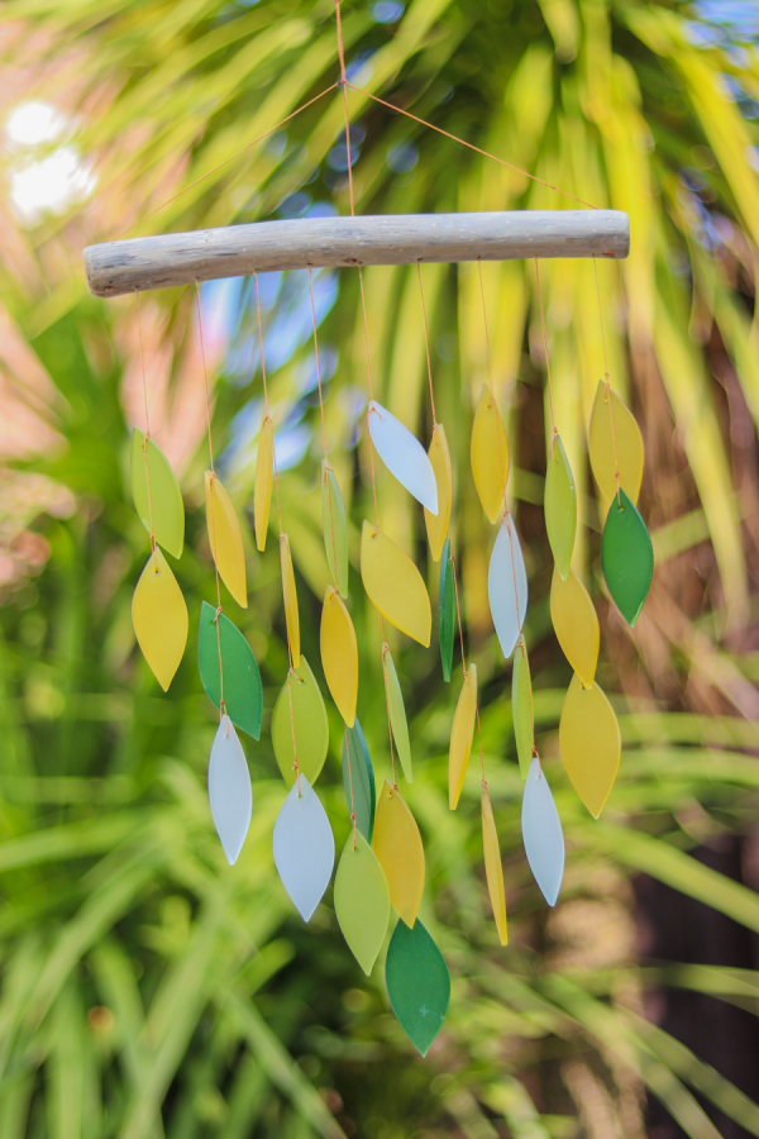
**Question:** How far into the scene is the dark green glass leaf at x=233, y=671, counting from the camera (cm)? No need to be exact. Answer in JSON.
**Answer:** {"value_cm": 50}

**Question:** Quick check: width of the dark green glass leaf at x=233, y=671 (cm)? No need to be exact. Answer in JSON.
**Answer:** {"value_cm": 3}

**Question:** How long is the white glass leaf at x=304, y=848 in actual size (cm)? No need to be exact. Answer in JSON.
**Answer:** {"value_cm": 7}

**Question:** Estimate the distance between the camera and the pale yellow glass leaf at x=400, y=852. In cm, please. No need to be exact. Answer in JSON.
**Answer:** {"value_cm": 48}

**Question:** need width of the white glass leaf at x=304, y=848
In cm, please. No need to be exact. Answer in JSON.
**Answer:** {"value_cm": 3}

